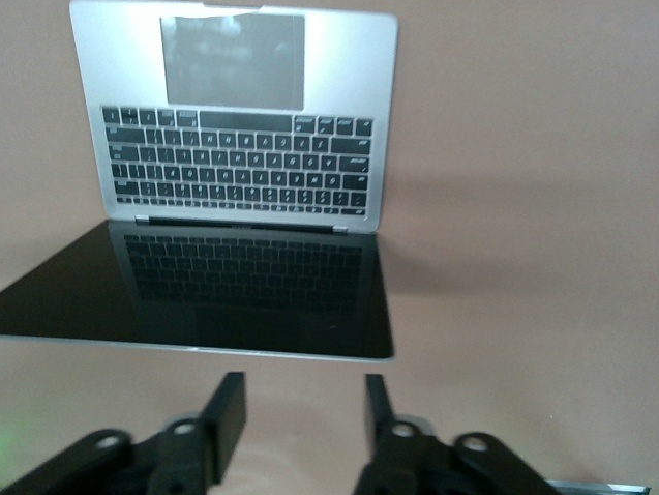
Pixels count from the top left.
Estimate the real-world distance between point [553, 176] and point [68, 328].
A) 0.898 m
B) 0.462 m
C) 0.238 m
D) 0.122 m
B)
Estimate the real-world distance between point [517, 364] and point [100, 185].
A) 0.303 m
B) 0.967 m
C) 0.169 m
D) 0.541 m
D)
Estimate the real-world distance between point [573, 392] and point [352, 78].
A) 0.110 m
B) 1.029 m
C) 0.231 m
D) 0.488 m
D)
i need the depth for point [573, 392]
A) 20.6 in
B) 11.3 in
A)
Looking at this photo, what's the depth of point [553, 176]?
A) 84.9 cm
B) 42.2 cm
B)
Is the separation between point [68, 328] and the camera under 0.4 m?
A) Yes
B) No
A)
